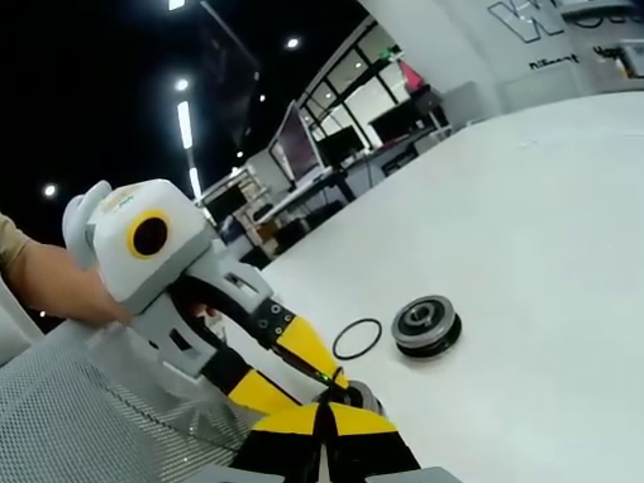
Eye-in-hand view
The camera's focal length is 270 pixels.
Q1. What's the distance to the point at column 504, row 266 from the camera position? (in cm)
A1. 16.8cm

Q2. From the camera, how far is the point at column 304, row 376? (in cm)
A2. 19.3cm

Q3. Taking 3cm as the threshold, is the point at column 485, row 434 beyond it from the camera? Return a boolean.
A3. true

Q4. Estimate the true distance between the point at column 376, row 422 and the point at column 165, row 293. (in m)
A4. 0.143m

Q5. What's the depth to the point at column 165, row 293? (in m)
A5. 0.147m

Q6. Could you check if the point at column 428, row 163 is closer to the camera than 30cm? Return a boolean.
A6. false

